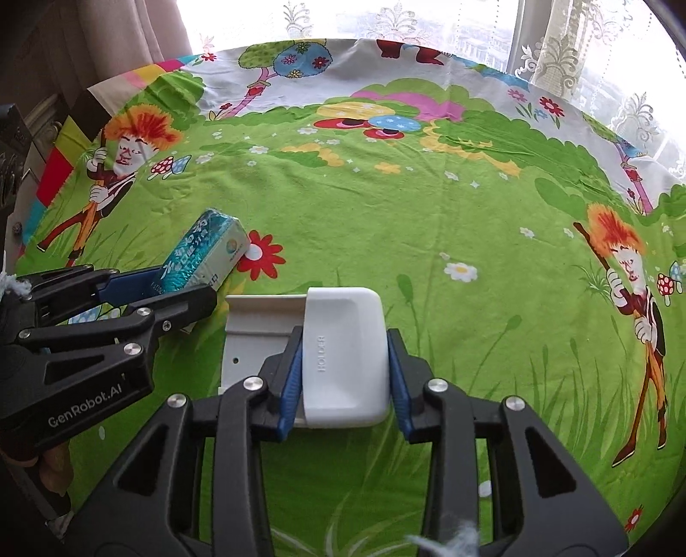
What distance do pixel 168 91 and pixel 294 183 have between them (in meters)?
0.30

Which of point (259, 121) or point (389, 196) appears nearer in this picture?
point (389, 196)

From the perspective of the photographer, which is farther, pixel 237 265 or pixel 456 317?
pixel 237 265

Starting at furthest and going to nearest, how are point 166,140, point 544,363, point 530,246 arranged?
point 166,140 > point 530,246 > point 544,363

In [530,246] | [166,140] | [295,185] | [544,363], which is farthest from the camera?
[166,140]

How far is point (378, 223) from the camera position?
0.559 ft

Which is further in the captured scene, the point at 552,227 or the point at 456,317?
the point at 552,227

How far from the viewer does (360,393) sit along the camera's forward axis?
0.09 metres

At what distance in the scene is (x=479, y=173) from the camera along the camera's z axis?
0.20 m

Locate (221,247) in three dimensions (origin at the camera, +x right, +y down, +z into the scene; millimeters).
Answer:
(-71, -10, 138)

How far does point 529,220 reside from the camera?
17.2cm

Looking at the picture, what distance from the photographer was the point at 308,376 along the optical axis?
0.10 meters

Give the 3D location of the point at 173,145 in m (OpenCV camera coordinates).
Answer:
(-0.223, -0.155, 0.260)

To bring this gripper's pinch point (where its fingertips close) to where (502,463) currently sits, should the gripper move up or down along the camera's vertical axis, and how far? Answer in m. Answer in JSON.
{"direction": "down", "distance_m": 0.019}

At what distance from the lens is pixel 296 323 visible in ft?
0.41

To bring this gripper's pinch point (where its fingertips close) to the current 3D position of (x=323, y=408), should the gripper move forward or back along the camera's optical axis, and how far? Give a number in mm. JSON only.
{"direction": "back", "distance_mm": 40}

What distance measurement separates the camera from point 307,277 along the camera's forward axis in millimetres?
150

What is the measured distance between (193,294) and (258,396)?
0.07 metres

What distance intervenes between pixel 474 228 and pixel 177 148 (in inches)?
13.09

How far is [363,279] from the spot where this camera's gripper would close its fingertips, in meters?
0.04

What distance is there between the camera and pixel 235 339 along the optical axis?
127mm

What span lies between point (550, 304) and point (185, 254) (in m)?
0.23

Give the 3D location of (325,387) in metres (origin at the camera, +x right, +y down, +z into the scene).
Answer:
(-0.008, 0.047, 0.093)

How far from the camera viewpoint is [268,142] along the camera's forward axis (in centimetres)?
23.5

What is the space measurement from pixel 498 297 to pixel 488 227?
2.21 inches

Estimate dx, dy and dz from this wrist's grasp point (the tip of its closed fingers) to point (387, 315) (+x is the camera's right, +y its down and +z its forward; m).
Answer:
(0.020, -0.011, 0.007)

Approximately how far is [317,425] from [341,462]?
3.1cm
